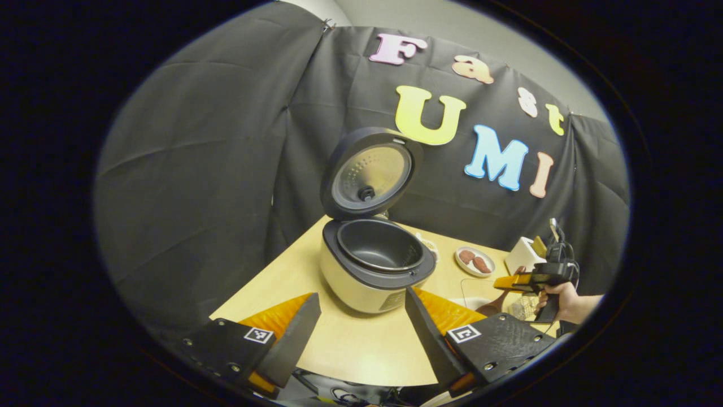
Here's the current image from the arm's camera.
Distance between point column 260, row 317 and point column 234, row 321 please
(in centimeters) Leave out the unit. Answer: 37.2
Checking: how far is point column 369, row 204 from my camera right now, in centimeters? Leave out the unit. Answer: 54.3
What's the distance to point column 301, row 152 from the camera position, in centimeters? Leave out the unit. Answer: 97.8
In terms of depth, which comes first from the camera: point column 234, row 321 or point column 471, row 293? Answer: point column 234, row 321
camera to point column 256, row 293 distance pls
(in centimeters) Leave out the unit. Answer: 37.9
How much more depth does point column 366, row 137 have than point column 260, row 317, in centimeters? Leave out the unit. Answer: 26.5
What is the direct line distance between point column 301, row 152 and point column 256, row 293, in centimeters? Leave out the unit. Answer: 87.4
Point column 471, row 293 is how far from point column 366, row 137, in centimeters? Leave out the unit. Answer: 69.8
